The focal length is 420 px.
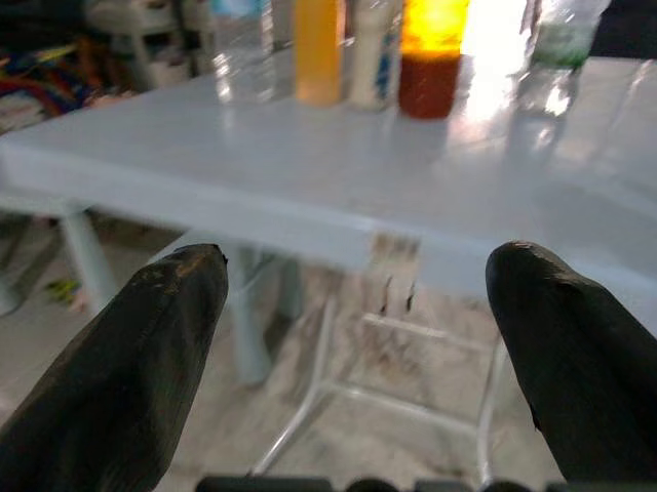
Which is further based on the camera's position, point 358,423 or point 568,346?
point 358,423

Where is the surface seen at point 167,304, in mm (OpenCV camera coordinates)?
(-27, 10, 68)

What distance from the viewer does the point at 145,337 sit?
6.1 centimetres

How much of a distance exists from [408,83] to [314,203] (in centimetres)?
20.6

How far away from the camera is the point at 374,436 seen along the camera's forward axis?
86.3 centimetres

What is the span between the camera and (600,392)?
63 millimetres

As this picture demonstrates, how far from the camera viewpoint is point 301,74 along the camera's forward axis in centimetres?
45.8

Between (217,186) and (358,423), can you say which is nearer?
(217,186)

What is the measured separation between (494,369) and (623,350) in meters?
0.88

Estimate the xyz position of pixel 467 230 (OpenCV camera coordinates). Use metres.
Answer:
(0.082, -0.009, 0.254)

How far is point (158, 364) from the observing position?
0.210 feet

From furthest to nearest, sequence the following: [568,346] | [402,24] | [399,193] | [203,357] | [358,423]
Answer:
[358,423], [402,24], [399,193], [203,357], [568,346]

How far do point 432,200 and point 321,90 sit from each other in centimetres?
24.1

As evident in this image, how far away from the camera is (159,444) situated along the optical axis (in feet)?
0.22

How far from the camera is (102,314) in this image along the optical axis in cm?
6.6

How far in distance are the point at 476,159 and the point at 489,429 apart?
2.340ft

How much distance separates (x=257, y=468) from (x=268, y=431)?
0.301ft

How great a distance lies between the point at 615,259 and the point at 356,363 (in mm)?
844

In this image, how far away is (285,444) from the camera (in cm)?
85.0

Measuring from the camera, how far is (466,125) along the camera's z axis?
421 millimetres

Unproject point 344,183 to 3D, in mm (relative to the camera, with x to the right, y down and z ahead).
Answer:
(8, -45, 306)

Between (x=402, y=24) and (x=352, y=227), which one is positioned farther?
(x=402, y=24)

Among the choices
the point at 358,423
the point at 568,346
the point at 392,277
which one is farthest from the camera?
the point at 358,423
